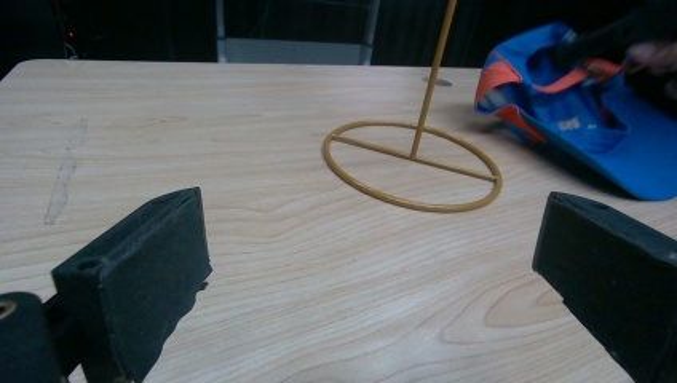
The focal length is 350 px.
Report the depth value at the cap near (589,120). Measure in mm.
Answer: ~395 mm
What's the depth to pixel (497,106), in mm?
Answer: ~382 mm
How far away does pixel (554,252) sit from the point where this was shot, in mm?
Answer: ~86 mm
Give me the depth of pixel (195,114). Measure in mm.
Answer: ~343 mm
depth from camera for pixel (575,179)
Measure in mm.
Answer: ~329 mm
Find the distance between pixel (395,56) and the camera. Measure in mm.
Answer: ~2433 mm
Can you tell how far pixel (313,29) is from the camera, in mm?
Answer: ~1830 mm
